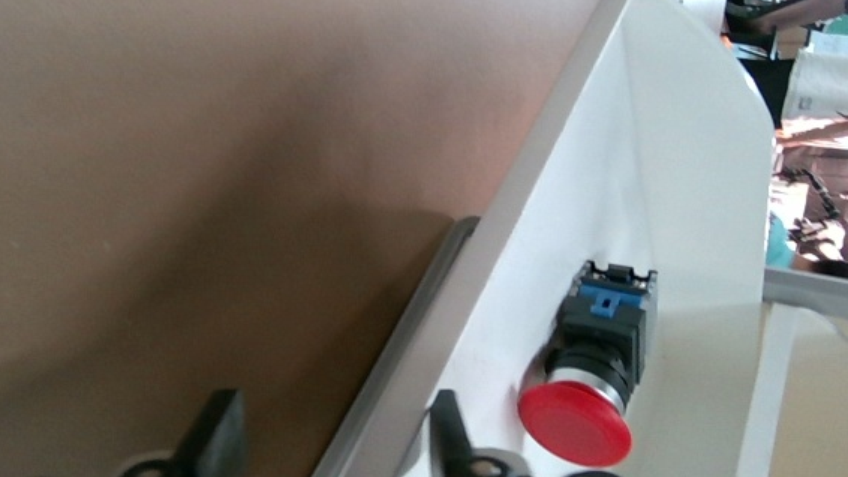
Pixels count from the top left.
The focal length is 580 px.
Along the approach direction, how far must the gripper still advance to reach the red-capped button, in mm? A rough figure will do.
Roughly 41 millimeters.
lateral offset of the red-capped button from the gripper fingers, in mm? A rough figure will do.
80 millimeters to the right to line up with the red-capped button.
